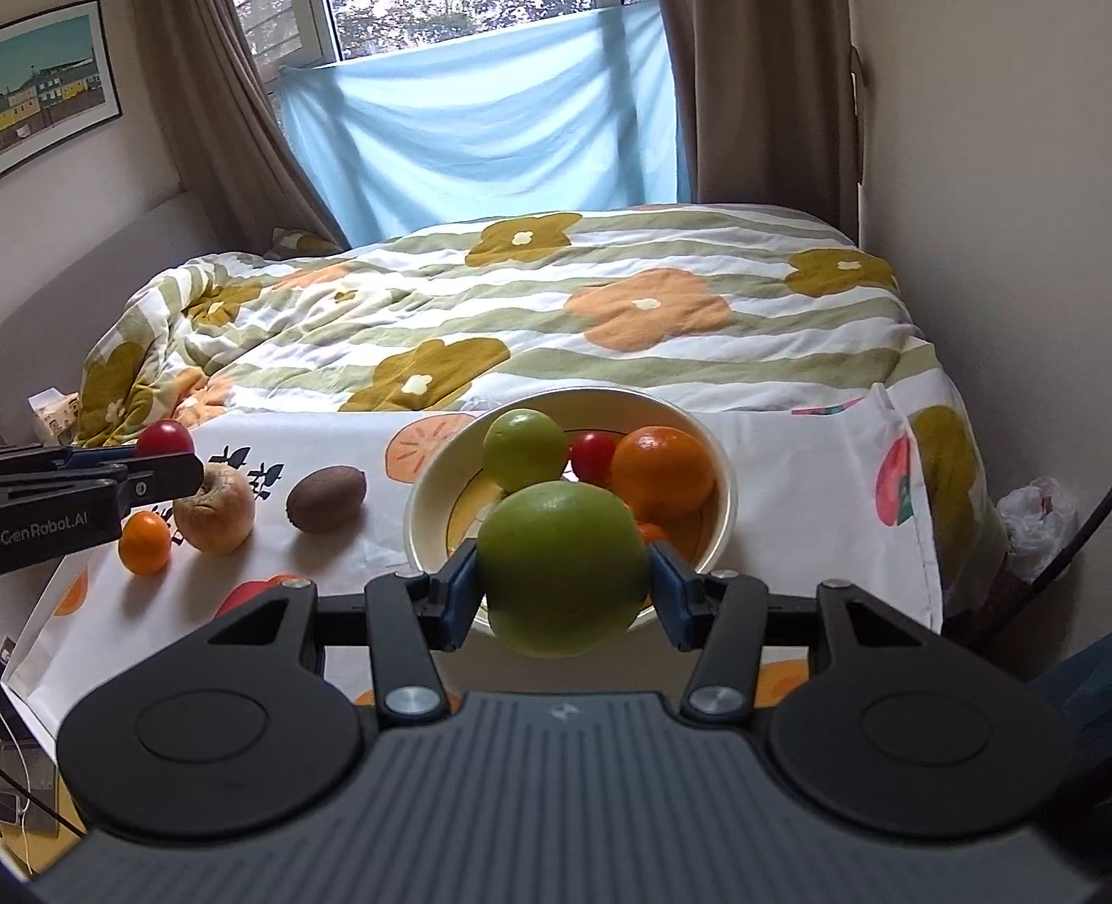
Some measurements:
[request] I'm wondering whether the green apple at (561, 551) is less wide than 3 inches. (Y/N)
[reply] Y
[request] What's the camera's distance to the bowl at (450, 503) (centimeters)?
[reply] Around 34.8 centimeters
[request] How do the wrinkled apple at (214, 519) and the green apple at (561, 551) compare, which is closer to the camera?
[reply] The green apple
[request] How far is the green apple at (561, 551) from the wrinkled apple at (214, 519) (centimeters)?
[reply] Around 33.5 centimeters
